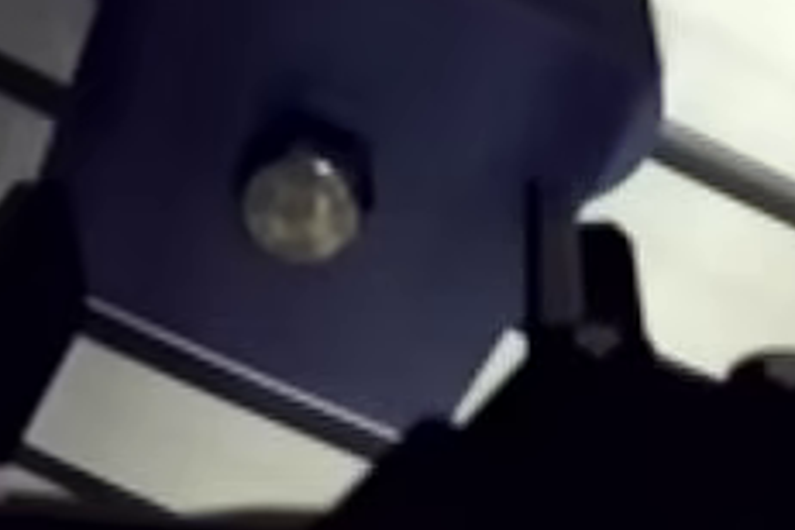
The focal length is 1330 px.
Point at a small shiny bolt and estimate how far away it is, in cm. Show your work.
Location: (297, 201)
Opposite edges: (261, 165), (341, 245)
Span in pixels = sqrt((341 - 261)^2 + (245 - 165)^2) = 113 px
Physical span: about 1.6 cm
Distance = focal length * physical span / span in pixels = 1330 * 1.6 / 113 = 18.8 cm
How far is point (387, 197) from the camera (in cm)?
18.8
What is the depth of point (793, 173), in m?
0.263
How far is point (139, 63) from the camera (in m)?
0.180
